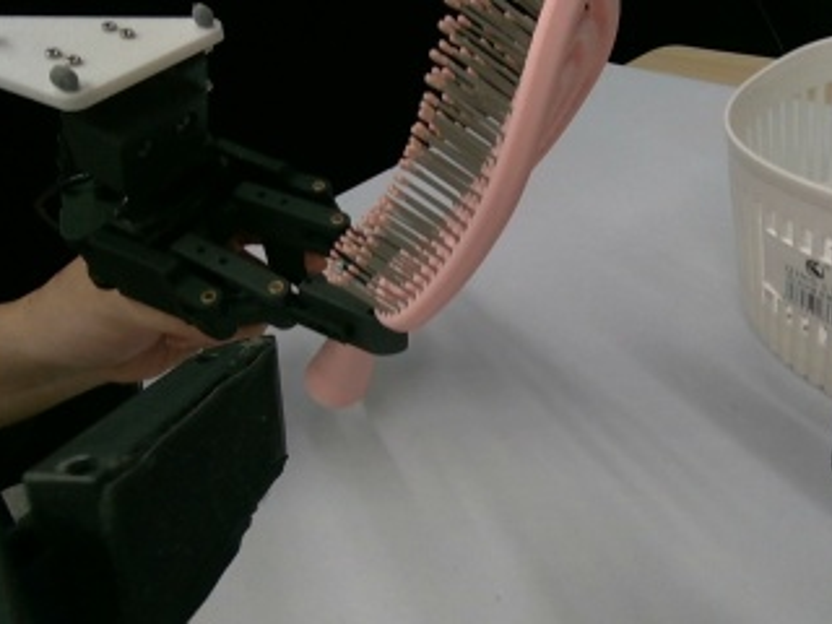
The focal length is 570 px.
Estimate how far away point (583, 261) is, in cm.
34.9
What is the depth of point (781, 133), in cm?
26.5
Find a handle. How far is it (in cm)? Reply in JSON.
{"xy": [341, 365], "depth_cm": 24.9}
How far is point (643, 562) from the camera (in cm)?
20.7
